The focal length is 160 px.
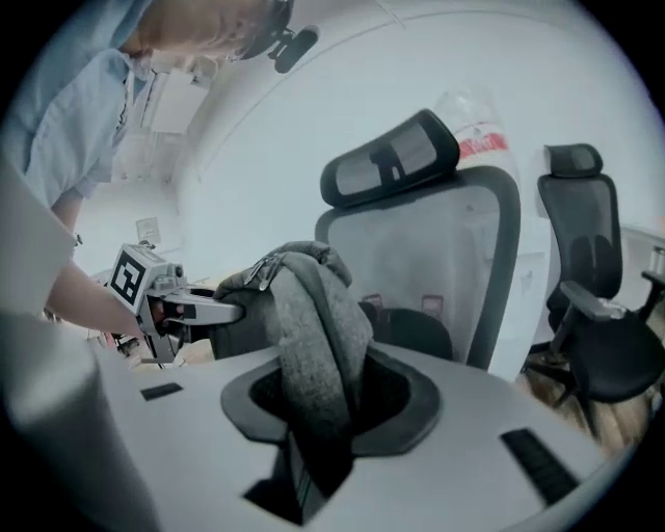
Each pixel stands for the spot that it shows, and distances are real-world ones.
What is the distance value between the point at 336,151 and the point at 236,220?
109.6cm

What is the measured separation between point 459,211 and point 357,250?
251 mm

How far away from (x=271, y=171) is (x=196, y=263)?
2.394 m

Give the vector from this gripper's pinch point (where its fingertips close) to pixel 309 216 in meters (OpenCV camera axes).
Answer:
(-0.144, -0.354, 0.830)

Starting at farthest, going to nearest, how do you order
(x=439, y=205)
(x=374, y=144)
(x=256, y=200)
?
1. (x=256, y=200)
2. (x=374, y=144)
3. (x=439, y=205)

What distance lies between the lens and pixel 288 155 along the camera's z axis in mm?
864

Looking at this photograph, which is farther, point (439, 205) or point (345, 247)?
point (345, 247)

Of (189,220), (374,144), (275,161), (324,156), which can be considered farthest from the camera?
(189,220)

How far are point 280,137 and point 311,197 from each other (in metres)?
0.504

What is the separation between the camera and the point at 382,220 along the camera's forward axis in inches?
14.30

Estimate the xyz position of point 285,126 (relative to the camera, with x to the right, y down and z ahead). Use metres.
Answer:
(-0.317, -0.912, 0.804)

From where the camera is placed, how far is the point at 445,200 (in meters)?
0.263

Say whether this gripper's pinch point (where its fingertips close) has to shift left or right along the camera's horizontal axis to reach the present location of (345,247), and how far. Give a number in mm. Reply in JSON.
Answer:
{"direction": "right", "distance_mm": 40}

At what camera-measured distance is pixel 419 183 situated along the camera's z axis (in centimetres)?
29.5

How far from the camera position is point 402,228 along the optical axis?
32.9 centimetres

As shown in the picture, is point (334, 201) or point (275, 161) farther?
point (275, 161)

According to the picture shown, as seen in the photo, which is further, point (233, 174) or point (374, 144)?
point (233, 174)

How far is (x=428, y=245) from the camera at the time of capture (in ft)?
0.959

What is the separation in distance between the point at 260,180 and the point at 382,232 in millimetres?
1095

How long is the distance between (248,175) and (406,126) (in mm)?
1233

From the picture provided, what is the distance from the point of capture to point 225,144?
3.619ft

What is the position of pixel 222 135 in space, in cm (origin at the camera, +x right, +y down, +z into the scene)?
(-109.7, -128.8, 109.2)

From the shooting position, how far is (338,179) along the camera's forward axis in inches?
16.34

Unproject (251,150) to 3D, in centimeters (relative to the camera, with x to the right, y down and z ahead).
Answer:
(-63.7, -90.1, 98.2)

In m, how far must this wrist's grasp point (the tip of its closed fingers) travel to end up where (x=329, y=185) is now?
0.431

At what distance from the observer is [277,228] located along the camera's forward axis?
108.3 centimetres
